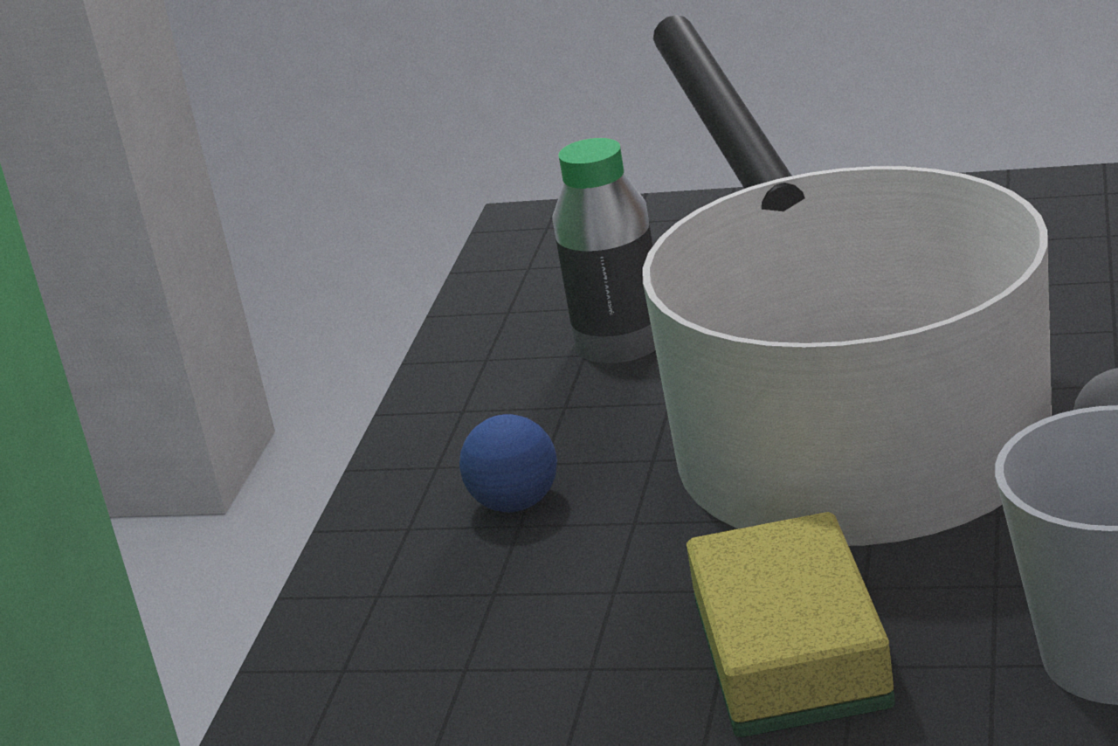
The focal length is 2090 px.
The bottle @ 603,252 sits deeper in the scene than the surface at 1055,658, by twenty-five centimetres.
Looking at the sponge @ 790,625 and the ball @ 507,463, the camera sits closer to the sponge.
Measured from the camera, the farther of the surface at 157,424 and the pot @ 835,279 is the surface at 157,424.
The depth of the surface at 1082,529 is seventy centimetres.
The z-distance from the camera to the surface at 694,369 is eighty-five centimetres.
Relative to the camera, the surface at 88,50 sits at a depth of two hundred twenty-one centimetres.
